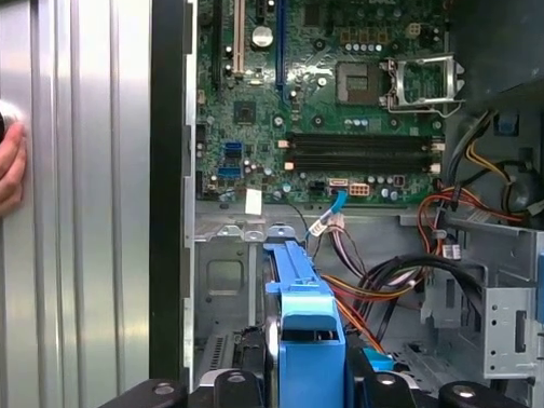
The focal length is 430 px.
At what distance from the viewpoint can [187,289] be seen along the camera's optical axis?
270 mm

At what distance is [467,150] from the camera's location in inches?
15.97

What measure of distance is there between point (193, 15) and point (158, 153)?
9.0 cm

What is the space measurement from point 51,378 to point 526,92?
0.515m

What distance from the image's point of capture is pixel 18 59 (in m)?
0.422

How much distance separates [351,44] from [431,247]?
0.701ft

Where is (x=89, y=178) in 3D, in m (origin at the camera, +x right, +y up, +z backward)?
(-0.186, 0.026, -0.430)

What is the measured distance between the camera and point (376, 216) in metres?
0.435

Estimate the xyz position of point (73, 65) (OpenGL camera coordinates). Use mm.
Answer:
(-200, 140, -424)

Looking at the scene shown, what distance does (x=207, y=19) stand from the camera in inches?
16.00

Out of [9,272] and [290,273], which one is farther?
[9,272]

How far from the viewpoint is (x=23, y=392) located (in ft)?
1.425

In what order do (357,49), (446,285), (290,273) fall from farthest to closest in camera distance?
(357,49), (446,285), (290,273)

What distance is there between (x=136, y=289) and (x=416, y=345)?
29.3 centimetres

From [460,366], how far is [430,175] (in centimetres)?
18.1

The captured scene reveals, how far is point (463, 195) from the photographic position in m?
0.390

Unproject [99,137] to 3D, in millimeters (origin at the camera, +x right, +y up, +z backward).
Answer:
(-175, 67, -429)

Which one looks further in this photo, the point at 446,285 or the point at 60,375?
the point at 60,375

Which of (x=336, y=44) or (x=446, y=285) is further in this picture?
(x=336, y=44)

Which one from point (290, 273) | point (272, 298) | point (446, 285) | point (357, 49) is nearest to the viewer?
point (272, 298)

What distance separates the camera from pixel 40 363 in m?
0.436

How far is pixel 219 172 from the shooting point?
1.356ft

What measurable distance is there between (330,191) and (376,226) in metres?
0.063
